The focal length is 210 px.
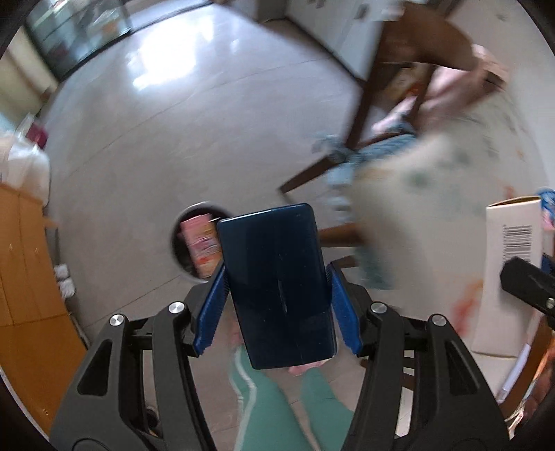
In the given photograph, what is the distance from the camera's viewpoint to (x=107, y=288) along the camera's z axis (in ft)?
2.161

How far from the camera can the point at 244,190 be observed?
0.836 metres

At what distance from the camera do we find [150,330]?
0.206 ft

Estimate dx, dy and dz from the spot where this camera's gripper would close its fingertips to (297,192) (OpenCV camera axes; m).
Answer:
(0.070, -0.133, 0.738)

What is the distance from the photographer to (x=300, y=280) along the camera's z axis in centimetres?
10.6

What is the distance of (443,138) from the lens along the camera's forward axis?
193mm

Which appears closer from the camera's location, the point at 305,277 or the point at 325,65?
the point at 305,277

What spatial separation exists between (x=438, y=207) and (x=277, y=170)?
0.752m

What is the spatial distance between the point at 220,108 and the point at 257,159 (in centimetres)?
34.1

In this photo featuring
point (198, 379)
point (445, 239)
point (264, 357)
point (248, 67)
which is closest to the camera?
point (264, 357)

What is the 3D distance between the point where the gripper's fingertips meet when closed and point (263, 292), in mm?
26

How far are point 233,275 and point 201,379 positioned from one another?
91.2 centimetres

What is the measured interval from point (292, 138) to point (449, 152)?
795 mm

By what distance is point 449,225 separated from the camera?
0.162 m

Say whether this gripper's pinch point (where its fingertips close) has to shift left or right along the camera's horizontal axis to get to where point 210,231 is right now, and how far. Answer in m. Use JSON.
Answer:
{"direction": "left", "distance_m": 0.199}

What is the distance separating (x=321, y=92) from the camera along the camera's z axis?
1005 mm

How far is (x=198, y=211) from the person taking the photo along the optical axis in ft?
1.948

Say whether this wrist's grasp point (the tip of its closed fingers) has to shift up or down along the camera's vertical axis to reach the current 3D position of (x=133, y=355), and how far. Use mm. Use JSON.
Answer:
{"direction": "down", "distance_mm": 18}

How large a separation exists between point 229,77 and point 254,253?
115.9 centimetres

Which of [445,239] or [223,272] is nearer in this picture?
[223,272]

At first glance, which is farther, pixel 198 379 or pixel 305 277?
pixel 198 379

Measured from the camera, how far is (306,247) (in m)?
0.108

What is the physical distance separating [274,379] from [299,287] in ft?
2.919

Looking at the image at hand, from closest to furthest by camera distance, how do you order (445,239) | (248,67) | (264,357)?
(264,357) → (445,239) → (248,67)

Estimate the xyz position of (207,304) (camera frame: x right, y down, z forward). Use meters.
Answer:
(-0.031, 0.038, 0.080)

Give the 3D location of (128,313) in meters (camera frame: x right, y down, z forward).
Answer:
(-0.649, 0.415, 0.659)

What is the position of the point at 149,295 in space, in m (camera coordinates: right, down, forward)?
(-0.531, 0.321, 0.695)
